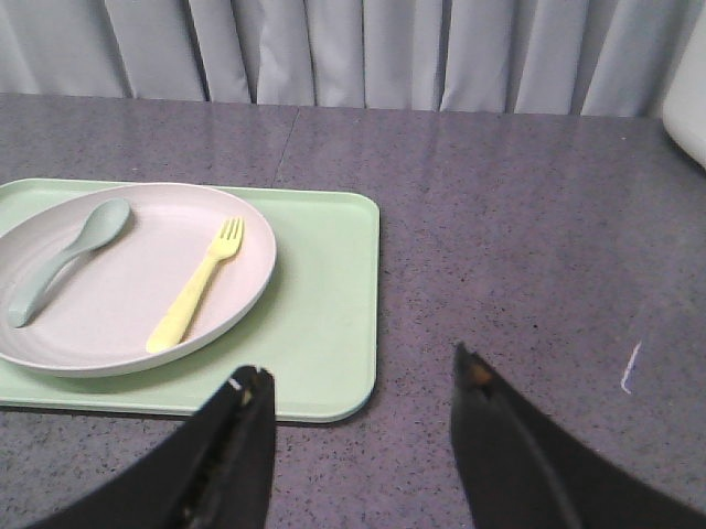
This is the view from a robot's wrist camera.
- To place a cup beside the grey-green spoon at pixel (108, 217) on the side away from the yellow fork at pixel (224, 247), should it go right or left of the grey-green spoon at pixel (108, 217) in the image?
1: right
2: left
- 2
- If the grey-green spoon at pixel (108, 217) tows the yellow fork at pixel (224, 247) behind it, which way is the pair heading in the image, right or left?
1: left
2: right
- 1
